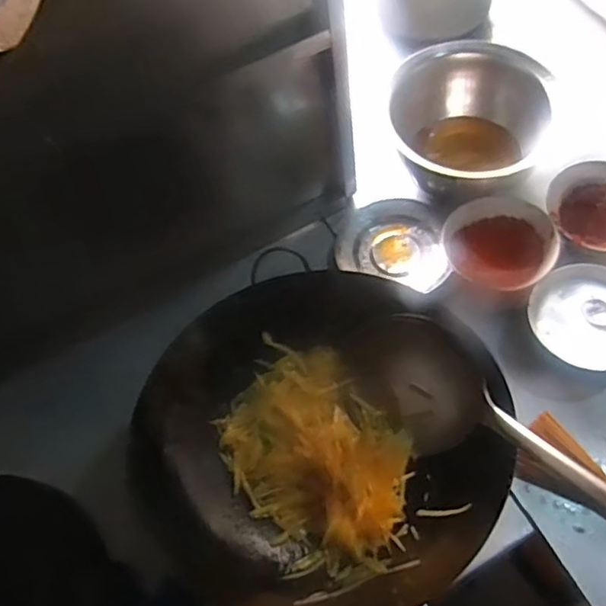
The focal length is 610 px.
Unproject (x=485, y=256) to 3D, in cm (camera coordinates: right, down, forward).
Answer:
(27.3, -6.3, 88.0)

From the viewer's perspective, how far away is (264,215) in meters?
0.981

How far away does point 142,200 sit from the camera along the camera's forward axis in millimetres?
900

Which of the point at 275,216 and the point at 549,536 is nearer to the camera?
the point at 549,536

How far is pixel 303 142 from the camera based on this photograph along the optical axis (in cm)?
96.4

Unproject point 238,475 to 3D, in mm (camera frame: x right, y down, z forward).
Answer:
(-63, 184, 629)

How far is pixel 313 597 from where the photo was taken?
520mm

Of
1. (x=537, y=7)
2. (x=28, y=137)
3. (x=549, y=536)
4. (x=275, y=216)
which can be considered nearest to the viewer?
(x=549, y=536)

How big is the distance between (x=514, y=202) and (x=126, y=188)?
1.773 feet

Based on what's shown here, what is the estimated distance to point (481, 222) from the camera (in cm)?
88.2

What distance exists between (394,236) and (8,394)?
0.585 metres

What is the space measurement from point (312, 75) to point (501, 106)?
0.930 feet

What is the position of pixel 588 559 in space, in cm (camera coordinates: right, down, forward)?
(33.7, 30.2, 65.0)

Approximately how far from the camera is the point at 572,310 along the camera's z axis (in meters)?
0.771

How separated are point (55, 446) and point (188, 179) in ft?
1.366

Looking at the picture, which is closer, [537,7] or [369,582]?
[369,582]

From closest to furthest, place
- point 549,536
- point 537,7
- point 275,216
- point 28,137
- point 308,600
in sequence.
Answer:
point 308,600
point 549,536
point 28,137
point 275,216
point 537,7

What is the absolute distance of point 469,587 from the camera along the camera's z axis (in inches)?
46.86

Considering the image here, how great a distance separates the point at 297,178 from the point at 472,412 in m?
0.605

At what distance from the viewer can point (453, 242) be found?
2.897 feet

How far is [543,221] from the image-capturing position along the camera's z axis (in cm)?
84.3

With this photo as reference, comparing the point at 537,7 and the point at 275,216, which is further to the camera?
the point at 537,7

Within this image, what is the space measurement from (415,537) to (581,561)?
25.1 centimetres
